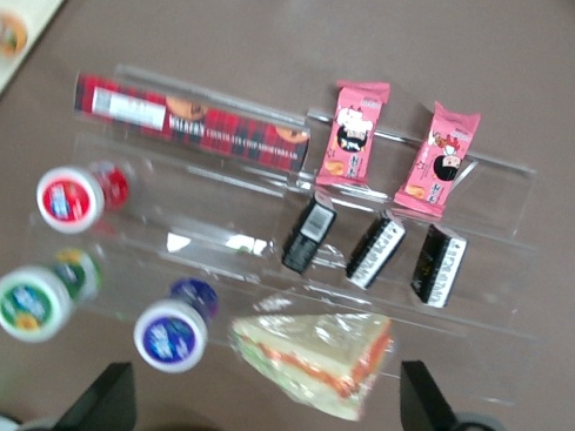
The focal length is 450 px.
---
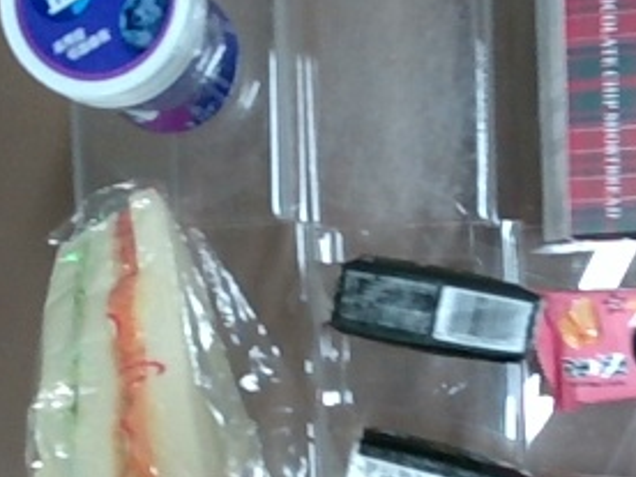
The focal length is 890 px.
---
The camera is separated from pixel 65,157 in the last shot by 48.3 centimetres.
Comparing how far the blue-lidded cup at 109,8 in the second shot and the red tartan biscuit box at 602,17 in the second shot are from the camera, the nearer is the blue-lidded cup.
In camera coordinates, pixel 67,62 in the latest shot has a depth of 24.4 centimetres.
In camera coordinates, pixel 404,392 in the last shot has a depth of 45.7 centimetres.
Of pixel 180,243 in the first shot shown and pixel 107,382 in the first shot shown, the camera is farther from pixel 180,243 in the first shot shown.
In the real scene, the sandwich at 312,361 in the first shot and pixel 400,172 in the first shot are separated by 28.7 centimetres, point to point.
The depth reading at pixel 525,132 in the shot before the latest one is 55.5 centimetres.
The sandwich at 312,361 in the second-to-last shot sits 37.4 centimetres from the camera.
